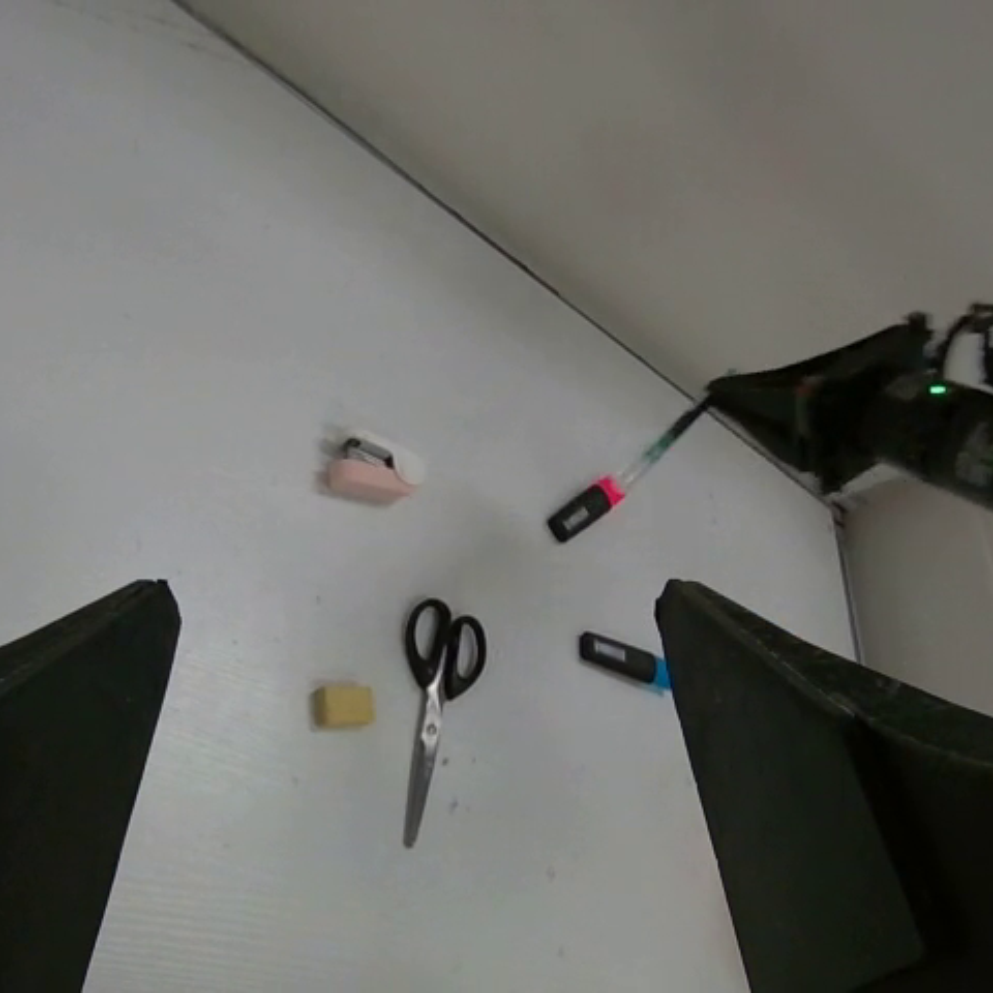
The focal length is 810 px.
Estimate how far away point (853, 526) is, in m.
1.084
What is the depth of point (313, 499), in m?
0.523
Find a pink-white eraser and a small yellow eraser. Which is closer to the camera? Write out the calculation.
Pink-white eraser: at (363, 480), depth ~ 52.7 cm
Small yellow eraser: at (344, 704), depth ~ 46.8 cm
Depths: 46.8 < 52.7
Closer to the camera: small yellow eraser
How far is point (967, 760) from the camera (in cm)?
6.7
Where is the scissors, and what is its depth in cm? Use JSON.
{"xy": [439, 673], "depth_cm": 52.9}
